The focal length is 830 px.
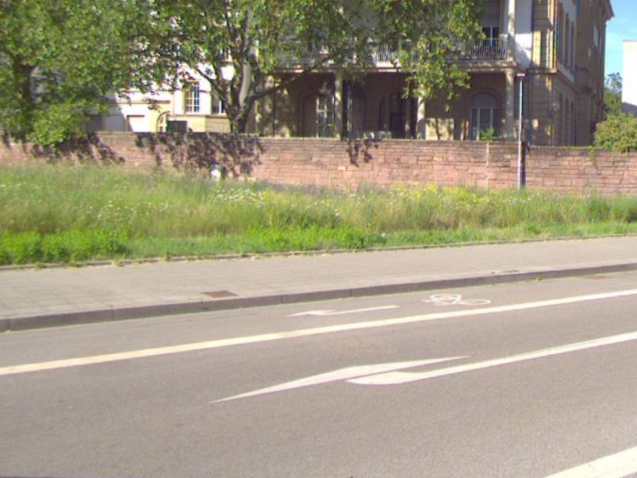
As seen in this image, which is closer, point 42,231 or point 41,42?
point 42,231

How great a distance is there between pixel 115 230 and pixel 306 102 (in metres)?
33.7

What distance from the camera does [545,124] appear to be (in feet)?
133

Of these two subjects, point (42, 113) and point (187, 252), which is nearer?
point (187, 252)

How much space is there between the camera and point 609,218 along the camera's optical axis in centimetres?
2029

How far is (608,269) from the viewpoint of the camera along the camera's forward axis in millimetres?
13410

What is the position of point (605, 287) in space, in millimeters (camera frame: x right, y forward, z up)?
(4028, 11204, -674)

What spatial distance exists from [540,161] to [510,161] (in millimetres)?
1095

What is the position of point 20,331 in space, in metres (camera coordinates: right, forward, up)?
(-2.81, 8.53, -0.83)

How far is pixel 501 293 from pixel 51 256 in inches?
238

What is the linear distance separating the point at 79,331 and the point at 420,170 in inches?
900

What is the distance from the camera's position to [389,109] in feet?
145

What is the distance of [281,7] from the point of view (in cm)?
2828

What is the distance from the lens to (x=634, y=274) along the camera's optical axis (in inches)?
502

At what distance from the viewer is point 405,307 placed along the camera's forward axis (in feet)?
31.7

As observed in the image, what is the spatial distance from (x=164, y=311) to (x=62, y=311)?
3.43 ft

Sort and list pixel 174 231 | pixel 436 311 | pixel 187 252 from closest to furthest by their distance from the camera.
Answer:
1. pixel 436 311
2. pixel 187 252
3. pixel 174 231

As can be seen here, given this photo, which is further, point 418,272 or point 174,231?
point 174,231

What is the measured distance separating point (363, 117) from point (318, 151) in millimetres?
12846

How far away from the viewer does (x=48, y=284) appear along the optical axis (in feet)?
33.8

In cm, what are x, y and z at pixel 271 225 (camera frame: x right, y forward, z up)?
(-75, 1443, 24)

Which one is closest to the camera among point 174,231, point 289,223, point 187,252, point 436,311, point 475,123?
point 436,311

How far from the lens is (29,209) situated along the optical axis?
525 inches
